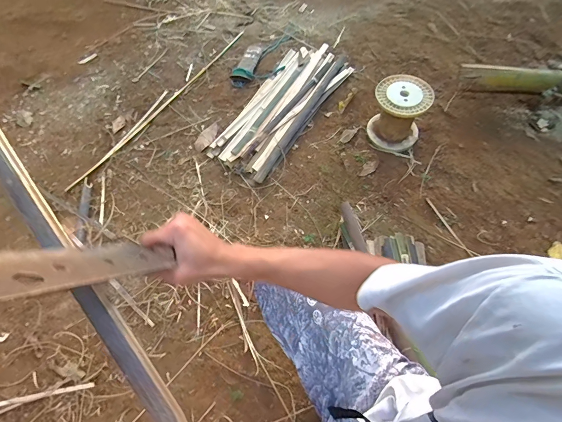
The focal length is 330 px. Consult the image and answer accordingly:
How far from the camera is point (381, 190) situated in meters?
1.19

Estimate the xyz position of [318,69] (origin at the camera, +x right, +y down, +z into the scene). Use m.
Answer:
(0.176, -0.663, 1.557)

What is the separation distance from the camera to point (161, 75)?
5.110 feet

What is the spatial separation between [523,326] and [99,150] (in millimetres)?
1420

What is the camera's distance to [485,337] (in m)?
0.24

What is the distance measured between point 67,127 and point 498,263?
5.082 feet

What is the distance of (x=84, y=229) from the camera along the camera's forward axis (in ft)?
3.46

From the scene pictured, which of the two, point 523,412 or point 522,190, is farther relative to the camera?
point 522,190

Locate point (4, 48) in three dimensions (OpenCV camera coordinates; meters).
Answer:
(-1.368, -0.803, 1.645)

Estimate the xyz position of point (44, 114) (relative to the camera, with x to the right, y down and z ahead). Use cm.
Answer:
(-100.7, -41.1, 141.6)

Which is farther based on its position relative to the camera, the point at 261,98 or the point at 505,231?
the point at 261,98

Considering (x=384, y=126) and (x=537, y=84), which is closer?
(x=384, y=126)

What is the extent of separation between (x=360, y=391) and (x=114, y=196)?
1.01 metres

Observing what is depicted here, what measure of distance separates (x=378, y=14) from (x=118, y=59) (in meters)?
1.48

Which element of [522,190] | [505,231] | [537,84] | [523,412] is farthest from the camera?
[537,84]

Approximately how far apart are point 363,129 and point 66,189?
3.789ft

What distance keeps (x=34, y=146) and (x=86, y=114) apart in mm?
240

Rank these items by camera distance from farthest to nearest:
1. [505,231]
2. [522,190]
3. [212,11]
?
[212,11] > [522,190] > [505,231]

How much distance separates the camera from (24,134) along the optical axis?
1333mm

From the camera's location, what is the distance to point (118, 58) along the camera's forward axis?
1615 mm

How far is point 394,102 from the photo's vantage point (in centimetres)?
117.2

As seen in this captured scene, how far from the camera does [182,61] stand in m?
1.63

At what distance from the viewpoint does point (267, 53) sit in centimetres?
163.6
